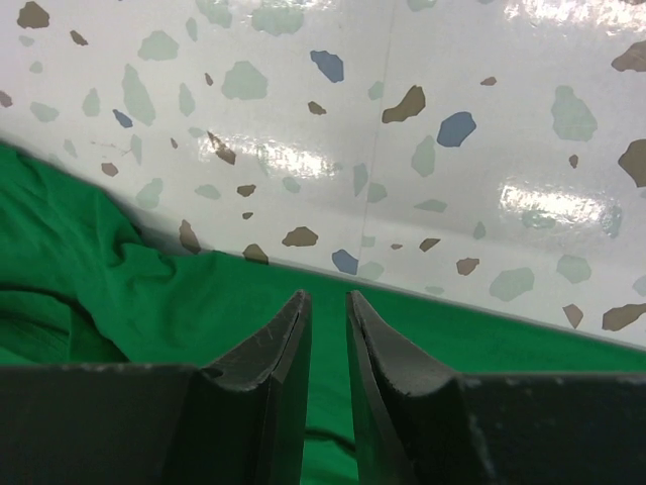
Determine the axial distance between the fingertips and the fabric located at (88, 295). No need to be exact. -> 5 cm.
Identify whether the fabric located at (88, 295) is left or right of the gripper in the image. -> Left.
